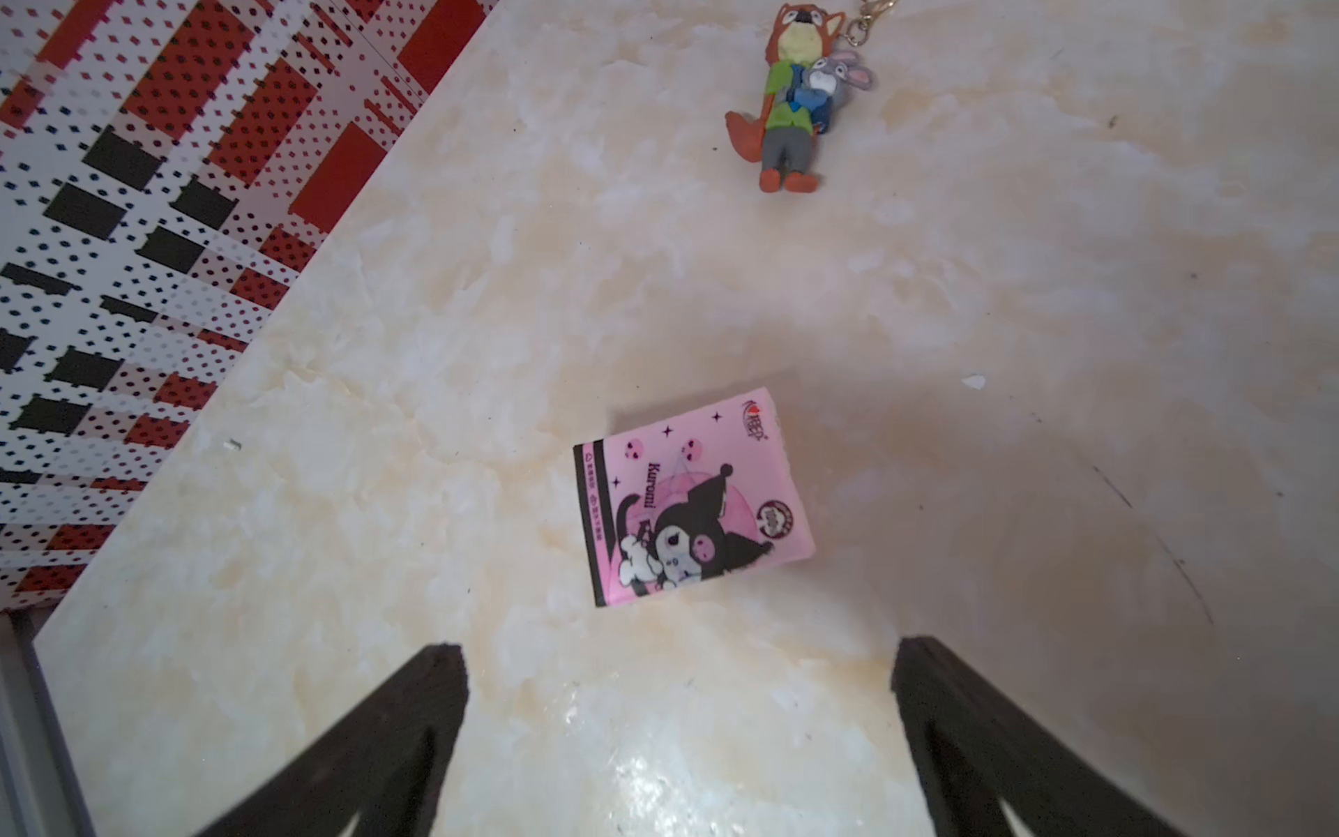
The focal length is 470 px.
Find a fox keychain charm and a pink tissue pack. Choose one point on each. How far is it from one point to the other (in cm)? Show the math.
Fox keychain charm: at (816, 71), depth ≈ 19.4 cm
Pink tissue pack: at (685, 486), depth ≈ 15.5 cm
Offset across the image ≈ 16.3 cm
Depth offset = 19.4 − 15.5 = 3.9 cm
Distance = √(offset across the image² + depth offset²) = √(16.3² + 3.9²) = 16.8 cm
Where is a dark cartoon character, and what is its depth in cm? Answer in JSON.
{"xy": [690, 550], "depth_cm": 15.0}
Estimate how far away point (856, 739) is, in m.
0.15
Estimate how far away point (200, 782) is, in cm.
21.4
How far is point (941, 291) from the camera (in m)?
0.17
